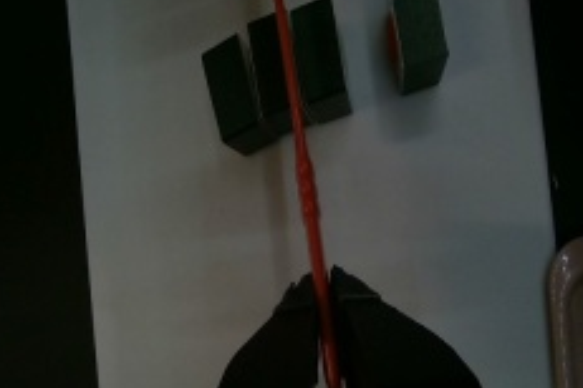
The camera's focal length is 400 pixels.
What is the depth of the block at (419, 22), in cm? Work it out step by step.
True size ≈ 2.1 cm
Edge pixels: (389, 28), (439, 19)
Size in pixels = √((439 − 389)² + (28 − 19)²) = 51 px
Depth = focal length × true size ÷ size in pixels = 400 × 2.1 ÷ 51 = 16.5 cm
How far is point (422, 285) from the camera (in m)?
0.20
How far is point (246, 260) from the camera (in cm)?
21.9
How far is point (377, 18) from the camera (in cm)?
20.7
